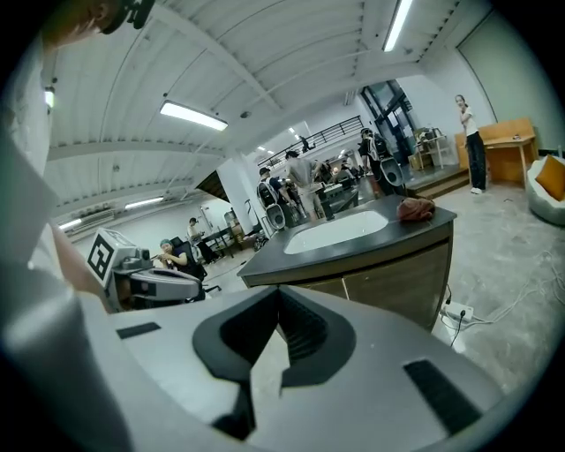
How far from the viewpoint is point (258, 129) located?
297.3 centimetres

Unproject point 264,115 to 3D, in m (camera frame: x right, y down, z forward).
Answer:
(-0.367, -2.436, 2.518)

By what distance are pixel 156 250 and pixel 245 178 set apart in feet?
11.868

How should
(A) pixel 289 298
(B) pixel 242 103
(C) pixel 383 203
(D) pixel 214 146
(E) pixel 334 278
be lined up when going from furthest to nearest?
(D) pixel 214 146
(B) pixel 242 103
(C) pixel 383 203
(E) pixel 334 278
(A) pixel 289 298

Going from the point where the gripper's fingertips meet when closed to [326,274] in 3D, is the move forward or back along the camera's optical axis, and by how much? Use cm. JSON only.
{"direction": "forward", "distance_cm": 28.1}

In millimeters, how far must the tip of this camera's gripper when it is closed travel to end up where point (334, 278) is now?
349

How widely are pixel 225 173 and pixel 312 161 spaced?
257.9 centimetres

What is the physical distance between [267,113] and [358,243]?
3340 millimetres

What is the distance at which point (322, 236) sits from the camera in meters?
0.637

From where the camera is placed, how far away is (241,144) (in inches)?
128.83

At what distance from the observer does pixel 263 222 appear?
3.299m

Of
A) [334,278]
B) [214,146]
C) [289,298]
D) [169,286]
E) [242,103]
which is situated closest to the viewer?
[289,298]

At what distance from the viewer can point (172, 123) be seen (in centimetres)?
162.9

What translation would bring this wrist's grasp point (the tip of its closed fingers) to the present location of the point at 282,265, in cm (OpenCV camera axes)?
(1.1, 9.1, 34.1)

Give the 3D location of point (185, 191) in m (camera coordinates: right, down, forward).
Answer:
(-3.398, -1.158, 4.145)

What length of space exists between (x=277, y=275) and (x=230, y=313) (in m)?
0.405

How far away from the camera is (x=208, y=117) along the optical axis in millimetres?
1613

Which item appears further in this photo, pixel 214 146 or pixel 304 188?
pixel 214 146

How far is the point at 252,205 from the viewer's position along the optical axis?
342.4cm

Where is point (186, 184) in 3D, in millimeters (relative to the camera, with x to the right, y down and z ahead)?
(-3084, -1293, 3776)

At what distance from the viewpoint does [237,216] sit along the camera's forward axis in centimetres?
390.7

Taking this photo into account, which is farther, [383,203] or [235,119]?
[235,119]

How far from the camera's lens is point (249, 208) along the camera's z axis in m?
3.808

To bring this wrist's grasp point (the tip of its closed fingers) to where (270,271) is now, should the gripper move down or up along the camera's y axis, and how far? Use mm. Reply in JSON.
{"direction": "down", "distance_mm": 113}

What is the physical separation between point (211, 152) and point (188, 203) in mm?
2465

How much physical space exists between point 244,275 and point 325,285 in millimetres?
301

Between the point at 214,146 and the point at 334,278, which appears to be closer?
the point at 334,278
